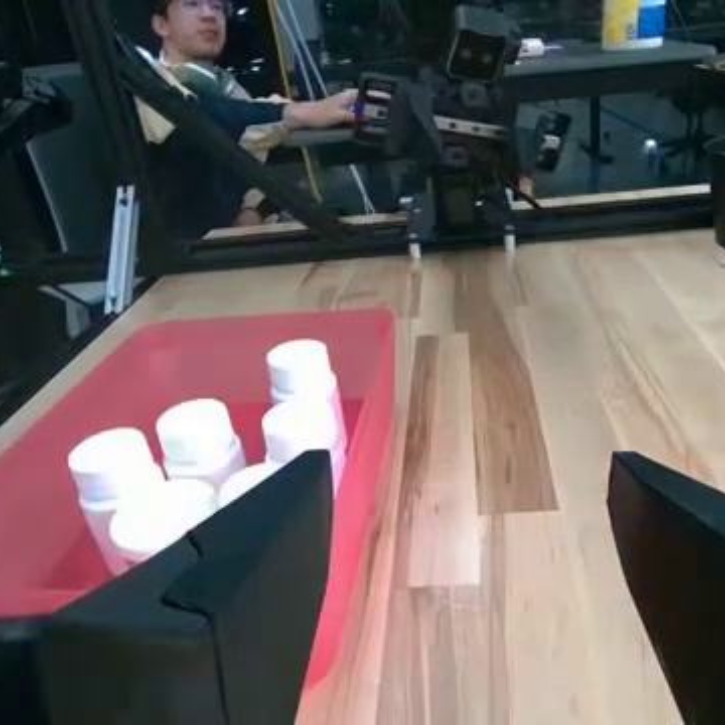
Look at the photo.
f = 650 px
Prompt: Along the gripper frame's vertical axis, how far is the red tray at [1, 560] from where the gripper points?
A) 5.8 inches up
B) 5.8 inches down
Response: B

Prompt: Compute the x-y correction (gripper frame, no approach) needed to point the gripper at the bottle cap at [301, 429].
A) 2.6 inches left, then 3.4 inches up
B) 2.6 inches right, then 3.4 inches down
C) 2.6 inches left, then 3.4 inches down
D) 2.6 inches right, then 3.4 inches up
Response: C

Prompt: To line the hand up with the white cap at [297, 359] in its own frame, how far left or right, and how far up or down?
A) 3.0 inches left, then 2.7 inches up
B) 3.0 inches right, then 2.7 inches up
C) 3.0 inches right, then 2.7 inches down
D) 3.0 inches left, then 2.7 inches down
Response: D

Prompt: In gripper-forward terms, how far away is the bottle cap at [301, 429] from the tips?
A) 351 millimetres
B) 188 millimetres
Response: B

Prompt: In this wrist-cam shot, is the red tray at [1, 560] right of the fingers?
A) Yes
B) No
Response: B

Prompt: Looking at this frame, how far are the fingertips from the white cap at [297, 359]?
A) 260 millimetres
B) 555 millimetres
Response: A

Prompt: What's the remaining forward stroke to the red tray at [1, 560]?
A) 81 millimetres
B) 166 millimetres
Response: B

